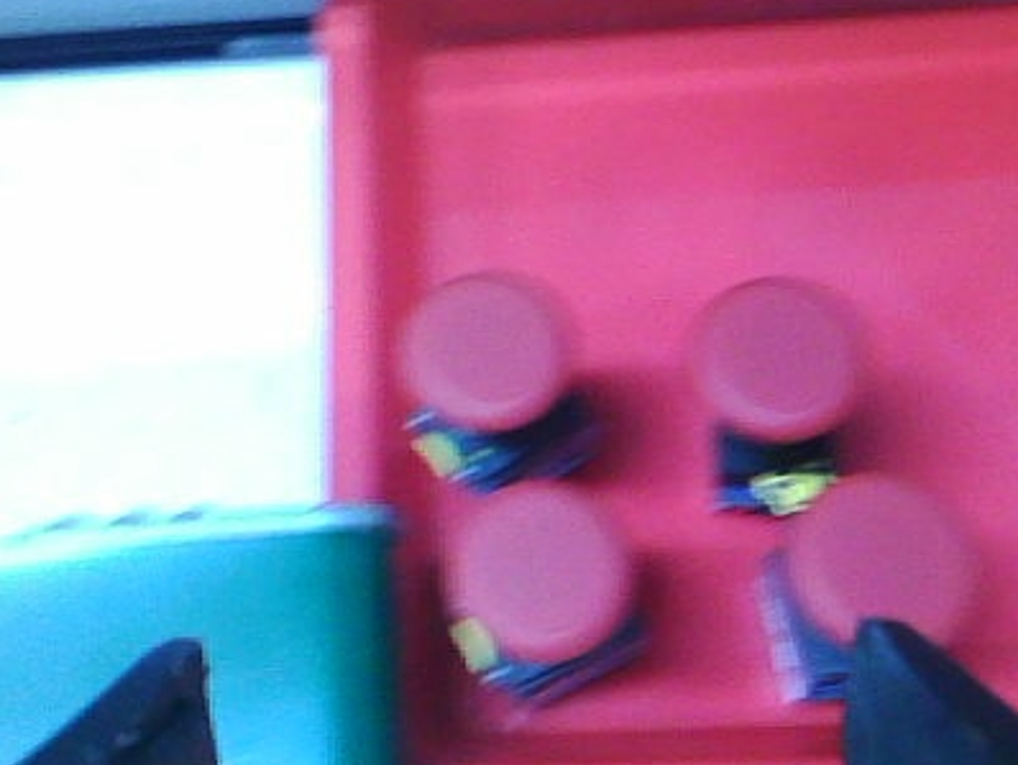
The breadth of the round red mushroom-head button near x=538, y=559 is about 3.8 centimetres.
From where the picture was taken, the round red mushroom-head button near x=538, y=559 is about 25.8 centimetres away.
